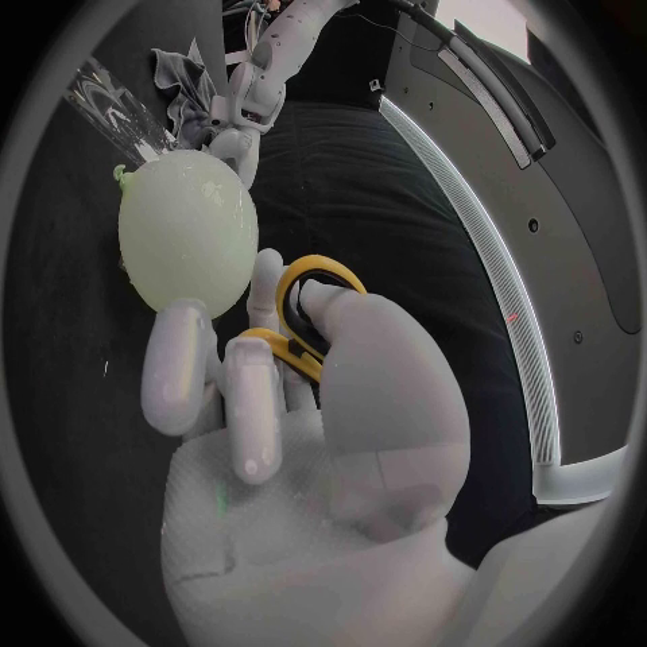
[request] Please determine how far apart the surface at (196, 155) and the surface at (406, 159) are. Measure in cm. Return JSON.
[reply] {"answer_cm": 193.7}
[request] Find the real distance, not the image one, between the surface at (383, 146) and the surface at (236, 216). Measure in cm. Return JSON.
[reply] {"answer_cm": 191.1}
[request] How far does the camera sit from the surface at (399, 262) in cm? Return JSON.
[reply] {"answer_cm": 90.9}
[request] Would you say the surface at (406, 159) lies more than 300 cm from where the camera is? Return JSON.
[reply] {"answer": false}
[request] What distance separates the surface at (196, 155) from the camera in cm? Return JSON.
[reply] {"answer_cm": 12.1}
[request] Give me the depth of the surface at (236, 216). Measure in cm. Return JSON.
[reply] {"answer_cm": 15.4}
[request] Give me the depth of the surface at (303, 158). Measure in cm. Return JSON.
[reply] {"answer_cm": 109.7}
